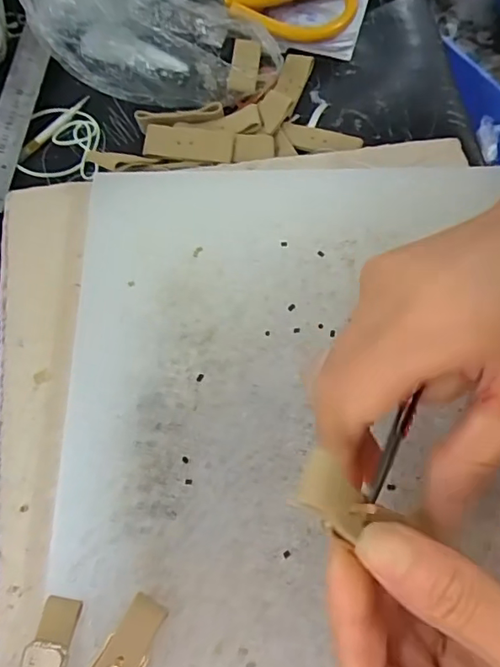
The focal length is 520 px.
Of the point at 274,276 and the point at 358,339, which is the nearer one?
the point at 358,339

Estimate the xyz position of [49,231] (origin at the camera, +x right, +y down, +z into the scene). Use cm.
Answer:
(-12.4, -6.3, 32.4)

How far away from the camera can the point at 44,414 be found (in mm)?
282

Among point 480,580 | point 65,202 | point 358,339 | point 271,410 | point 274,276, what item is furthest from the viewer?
point 65,202

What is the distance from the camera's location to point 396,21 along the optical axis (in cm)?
42.4

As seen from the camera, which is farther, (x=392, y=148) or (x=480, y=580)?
(x=392, y=148)

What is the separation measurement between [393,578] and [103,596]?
5.53 inches

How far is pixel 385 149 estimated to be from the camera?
34.5cm

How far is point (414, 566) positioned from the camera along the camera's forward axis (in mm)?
146

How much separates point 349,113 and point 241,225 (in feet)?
0.50

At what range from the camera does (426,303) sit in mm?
153

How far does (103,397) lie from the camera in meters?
0.26

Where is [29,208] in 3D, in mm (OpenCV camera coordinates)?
(-139, -79, 330)

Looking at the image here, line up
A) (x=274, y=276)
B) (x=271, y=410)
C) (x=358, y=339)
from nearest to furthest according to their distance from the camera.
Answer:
1. (x=358, y=339)
2. (x=271, y=410)
3. (x=274, y=276)

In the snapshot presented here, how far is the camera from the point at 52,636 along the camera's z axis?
0.711 feet

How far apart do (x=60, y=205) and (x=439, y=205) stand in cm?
23.2

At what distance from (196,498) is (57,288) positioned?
0.15 meters

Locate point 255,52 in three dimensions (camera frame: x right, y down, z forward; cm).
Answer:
(0.4, -21.3, 39.8)

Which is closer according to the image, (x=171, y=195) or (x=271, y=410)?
(x=271, y=410)

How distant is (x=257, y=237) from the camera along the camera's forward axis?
29.7 cm

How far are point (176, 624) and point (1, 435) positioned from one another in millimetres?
133

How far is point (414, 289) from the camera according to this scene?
0.16m

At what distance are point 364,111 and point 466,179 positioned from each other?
0.11m
